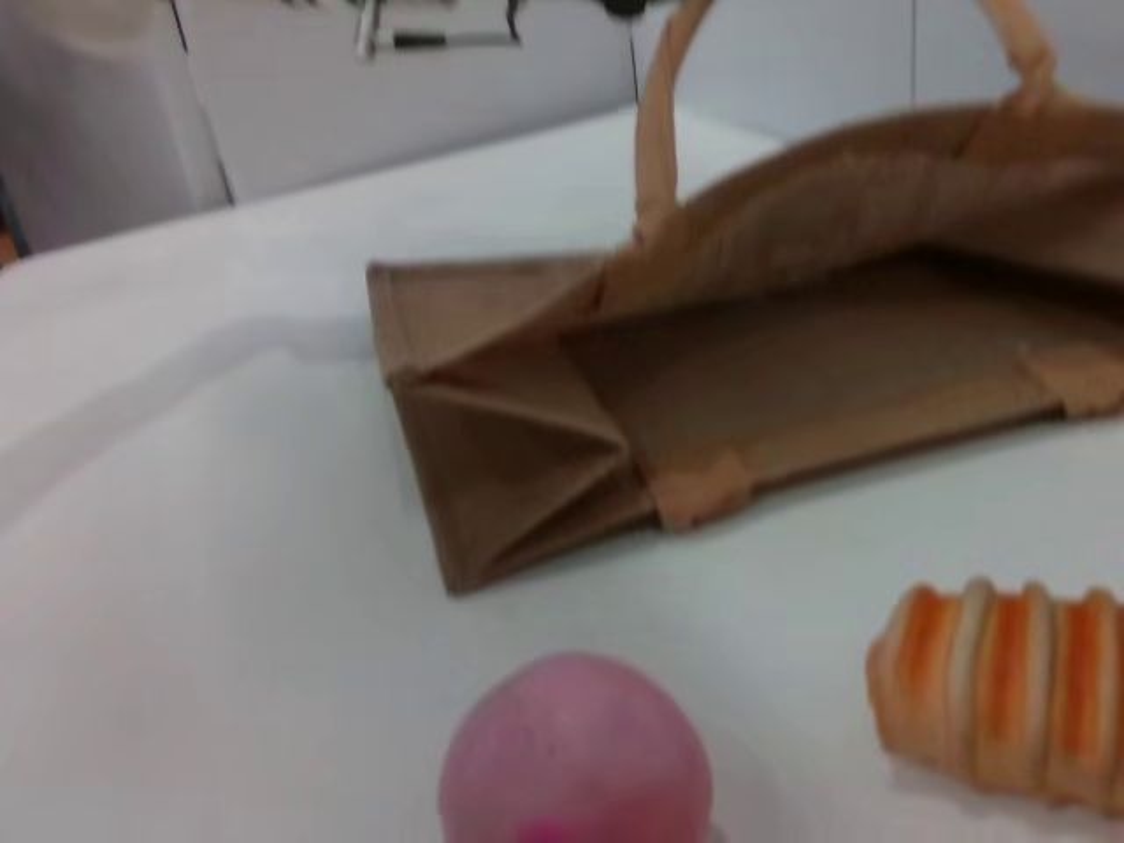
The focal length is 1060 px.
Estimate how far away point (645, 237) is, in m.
0.440
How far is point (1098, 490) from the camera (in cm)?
41.5
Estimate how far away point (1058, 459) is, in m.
0.435
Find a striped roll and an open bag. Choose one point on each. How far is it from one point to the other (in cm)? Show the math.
Striped roll: pixel (1005, 691), depth ≈ 28.8 cm
Open bag: pixel (738, 389), depth ≈ 49.7 cm
Gap in the image plane ≈ 9.6 cm
Depth gap = 49.7 - 28.8 = 20.9 cm
Straight-line distance = √(gap in the image plane² + depth gap²) = √(9.6² + 20.9²) = 23.0 cm
